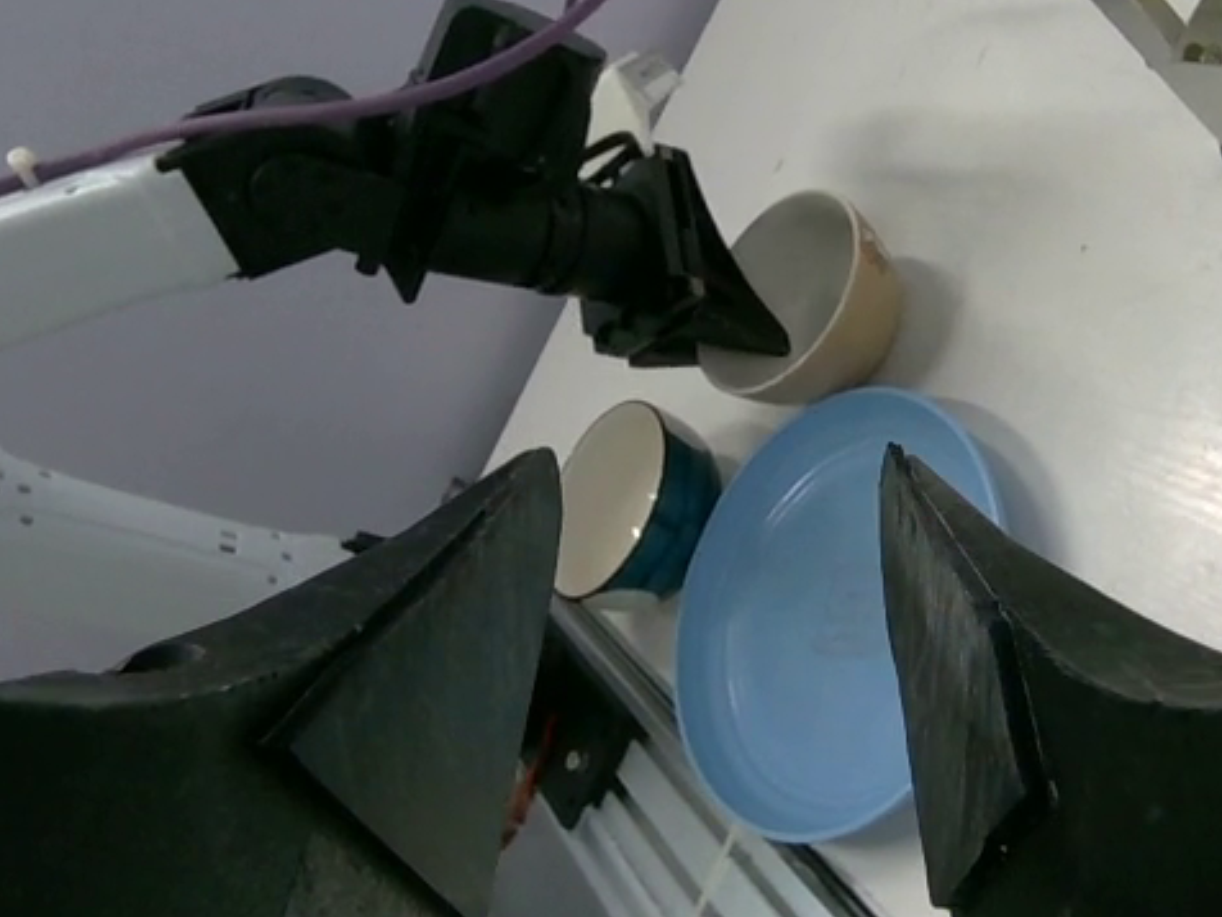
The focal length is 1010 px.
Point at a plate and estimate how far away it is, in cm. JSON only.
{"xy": [786, 679], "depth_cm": 46.8}
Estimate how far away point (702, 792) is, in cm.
48.7
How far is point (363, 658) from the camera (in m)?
0.076
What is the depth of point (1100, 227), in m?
0.444
